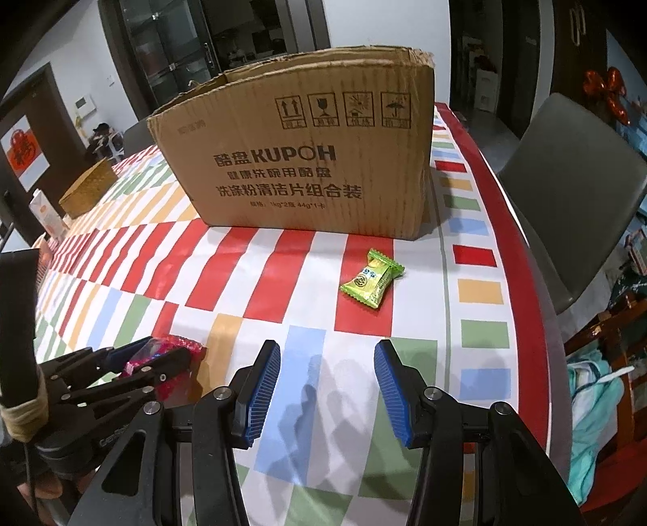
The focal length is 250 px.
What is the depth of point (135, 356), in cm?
14.5
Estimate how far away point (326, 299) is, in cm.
19.1
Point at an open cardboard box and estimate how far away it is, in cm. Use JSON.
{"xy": [299, 170], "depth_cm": 17.1}
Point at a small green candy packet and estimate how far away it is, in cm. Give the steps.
Position in the image: (371, 280)
Endpoints: (356, 301), (389, 257)
Size in pixels = √((389 - 356)² + (301 - 257)²) = 55 px
Actual size ≈ 4.2 cm
Depth = focal length · actual size / size in pixels = 250 · 4.2 / 55 = 19.1 cm
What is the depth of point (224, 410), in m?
0.070
